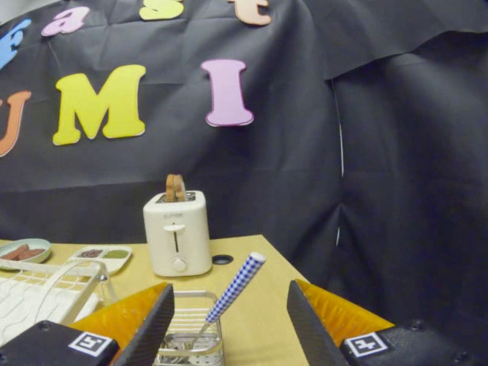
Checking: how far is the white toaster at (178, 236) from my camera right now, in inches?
16.2 in.

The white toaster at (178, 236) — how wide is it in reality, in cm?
12.0 cm.

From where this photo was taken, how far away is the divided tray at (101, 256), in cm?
51.6 cm.

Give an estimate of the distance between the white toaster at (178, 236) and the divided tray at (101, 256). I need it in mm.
280 mm.

